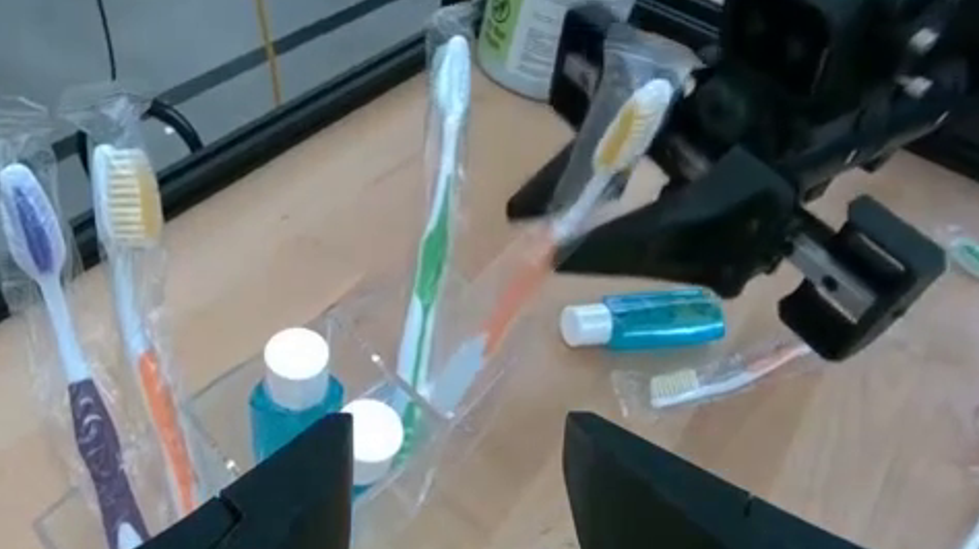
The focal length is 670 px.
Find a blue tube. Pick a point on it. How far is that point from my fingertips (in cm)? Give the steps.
Where the fingertips would meet: at (455, 435), depth ≈ 11.0 cm
Blue tube: at (649, 320), depth ≈ 36.2 cm
Ahead = object depth − fingertip depth = 36.2 − 11.0 = 25.2 cm
Right of the fingertips ≈ 12.8 cm
Down from the fingertips ≈ -1.8 cm
Distance = √(ahead² + right² + down²) = √(25.2² + 12.8² + (-1.8)²) = 28.3 cm
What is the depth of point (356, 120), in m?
0.48
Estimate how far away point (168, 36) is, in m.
2.04
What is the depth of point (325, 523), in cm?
8.3
